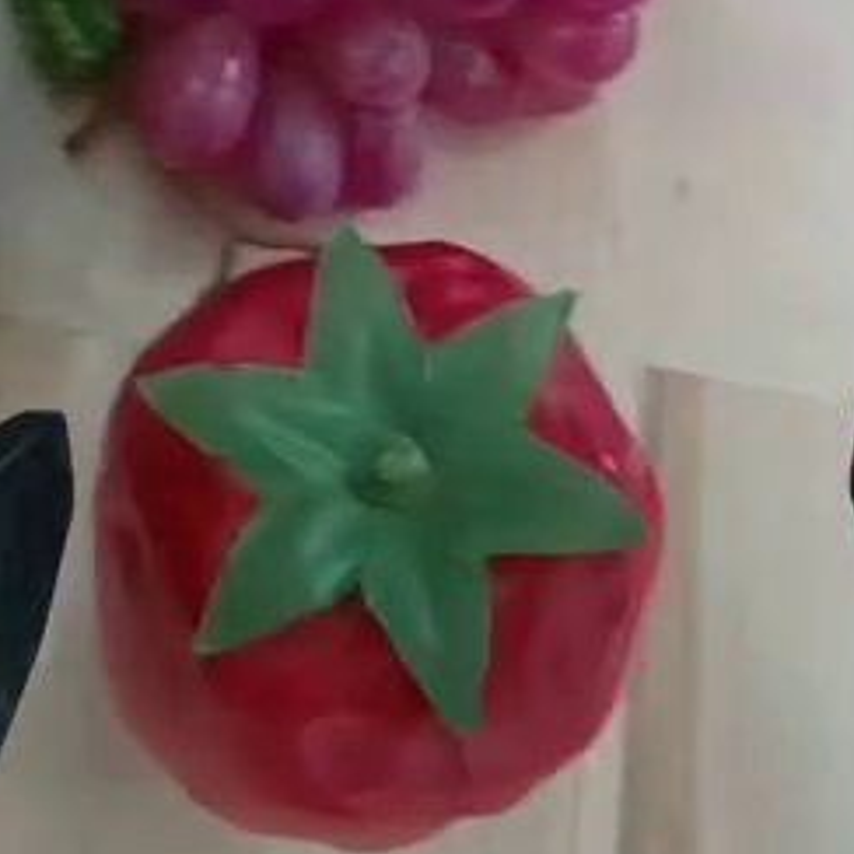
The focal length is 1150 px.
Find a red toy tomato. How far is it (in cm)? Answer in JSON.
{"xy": [372, 526], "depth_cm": 10.5}
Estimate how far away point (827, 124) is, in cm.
21.2
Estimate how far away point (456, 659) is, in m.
0.101
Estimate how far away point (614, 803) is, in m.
0.157
